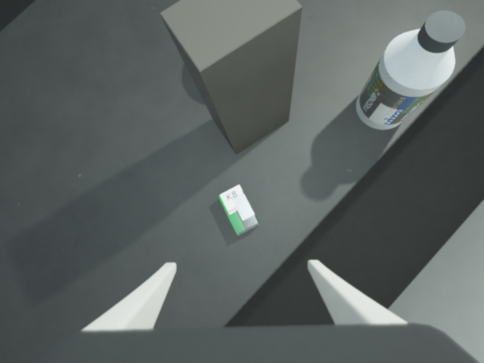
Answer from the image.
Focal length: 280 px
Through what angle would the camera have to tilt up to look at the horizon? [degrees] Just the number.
76
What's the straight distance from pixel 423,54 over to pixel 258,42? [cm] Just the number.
15.2
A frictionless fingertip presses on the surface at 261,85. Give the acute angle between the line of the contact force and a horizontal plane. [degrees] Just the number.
0
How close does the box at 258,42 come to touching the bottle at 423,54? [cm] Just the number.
8.7
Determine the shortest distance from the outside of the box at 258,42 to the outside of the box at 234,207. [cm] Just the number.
4.3
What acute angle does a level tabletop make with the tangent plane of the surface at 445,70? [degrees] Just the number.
56
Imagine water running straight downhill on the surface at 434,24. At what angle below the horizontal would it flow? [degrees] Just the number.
0
